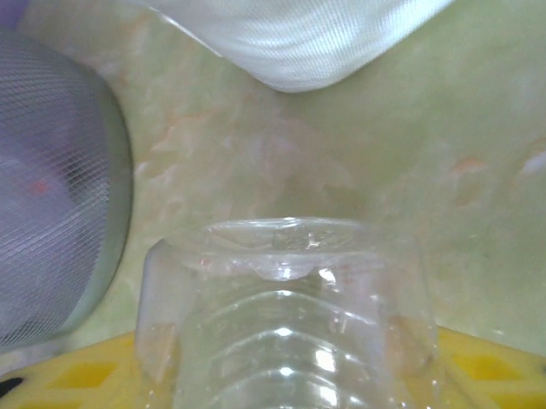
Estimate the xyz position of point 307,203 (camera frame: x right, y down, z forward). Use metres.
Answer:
(0.016, 0.000, 0.157)

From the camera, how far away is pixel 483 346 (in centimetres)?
7.1

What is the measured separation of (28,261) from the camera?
176 mm

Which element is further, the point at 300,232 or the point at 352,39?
the point at 300,232

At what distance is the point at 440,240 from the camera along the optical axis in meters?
0.129

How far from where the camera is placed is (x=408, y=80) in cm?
13.8

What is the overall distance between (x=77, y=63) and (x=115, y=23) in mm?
40

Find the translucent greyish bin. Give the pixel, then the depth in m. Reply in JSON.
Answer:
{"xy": [49, 196], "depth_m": 0.175}

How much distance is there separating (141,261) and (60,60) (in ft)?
0.434

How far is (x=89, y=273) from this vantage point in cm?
20.4

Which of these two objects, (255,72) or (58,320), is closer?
(255,72)

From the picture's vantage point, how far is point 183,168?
0.640 ft

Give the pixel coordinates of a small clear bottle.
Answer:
[286, 318]

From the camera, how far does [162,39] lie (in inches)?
8.24

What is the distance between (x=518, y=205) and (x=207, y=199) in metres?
0.140

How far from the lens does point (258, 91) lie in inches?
6.83

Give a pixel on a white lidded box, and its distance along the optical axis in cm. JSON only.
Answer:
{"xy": [292, 38], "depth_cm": 11.5}

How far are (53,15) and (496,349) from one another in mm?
354

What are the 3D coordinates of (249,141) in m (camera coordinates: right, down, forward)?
(-0.012, -0.033, 0.174)

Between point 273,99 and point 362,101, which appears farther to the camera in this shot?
point 273,99
